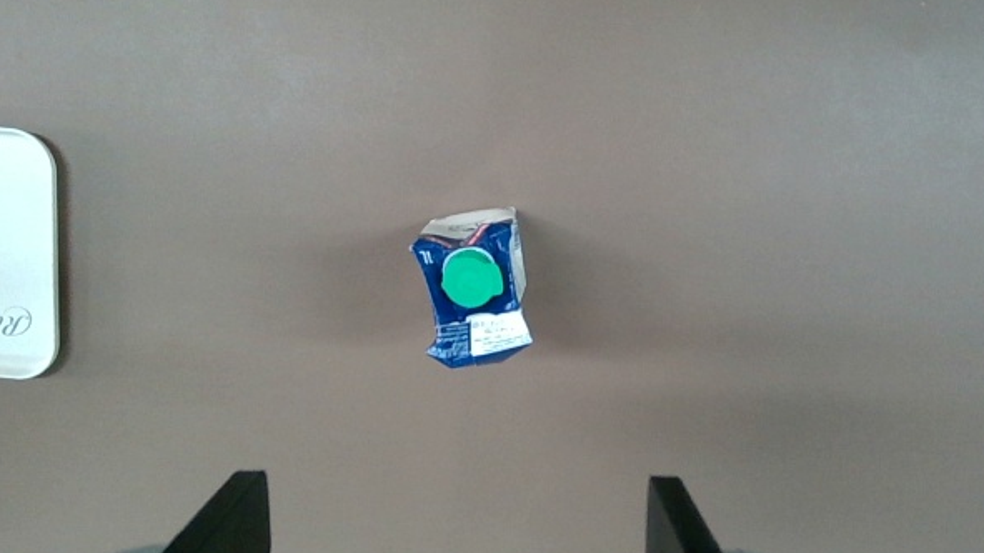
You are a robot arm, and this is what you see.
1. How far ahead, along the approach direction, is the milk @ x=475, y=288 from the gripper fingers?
Around 203 mm
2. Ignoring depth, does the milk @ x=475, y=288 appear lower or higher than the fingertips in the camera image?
Higher
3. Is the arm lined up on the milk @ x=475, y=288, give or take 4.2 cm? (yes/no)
Yes
